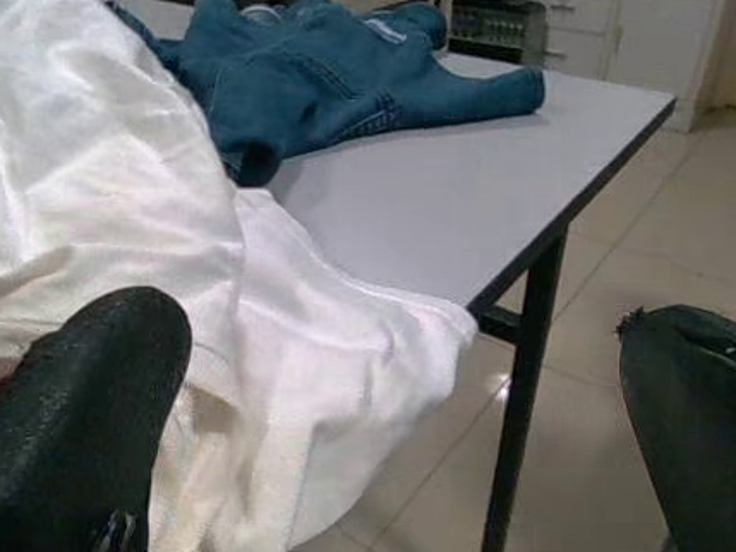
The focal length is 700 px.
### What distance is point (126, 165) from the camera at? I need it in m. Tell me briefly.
From the viewpoint of this photo, point (126, 165) is 0.257 meters away.

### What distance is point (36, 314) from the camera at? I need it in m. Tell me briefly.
From the viewpoint of this photo, point (36, 314) is 0.210 meters away.

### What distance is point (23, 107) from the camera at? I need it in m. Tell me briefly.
From the viewpoint of this photo, point (23, 107) is 0.260 meters away.

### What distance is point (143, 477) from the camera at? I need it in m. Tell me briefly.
From the viewpoint of this photo, point (143, 477) is 0.086 meters away.

